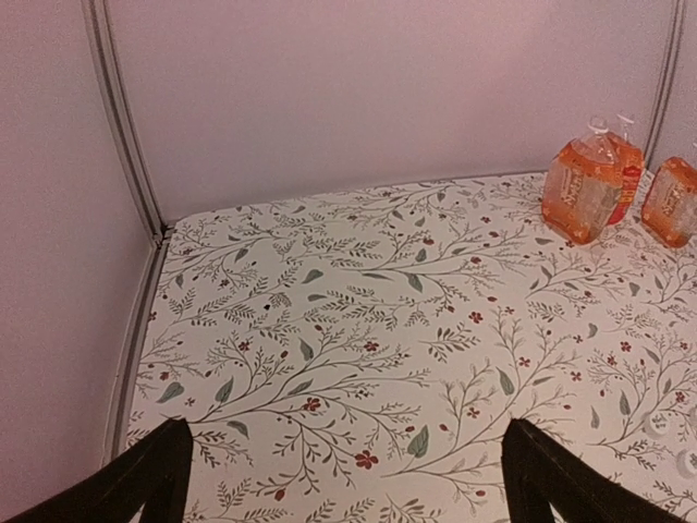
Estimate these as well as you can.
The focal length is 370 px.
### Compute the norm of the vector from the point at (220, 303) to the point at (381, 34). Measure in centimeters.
About 46.2 centimeters.

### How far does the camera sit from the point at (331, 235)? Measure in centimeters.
Roughly 54.4 centimeters.

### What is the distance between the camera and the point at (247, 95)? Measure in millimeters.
528 millimeters or so.

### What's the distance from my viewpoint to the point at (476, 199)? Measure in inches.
It's 23.9 inches away.

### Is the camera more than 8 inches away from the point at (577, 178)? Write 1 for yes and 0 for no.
1

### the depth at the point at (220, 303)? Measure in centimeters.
It's about 44.4 centimeters away.

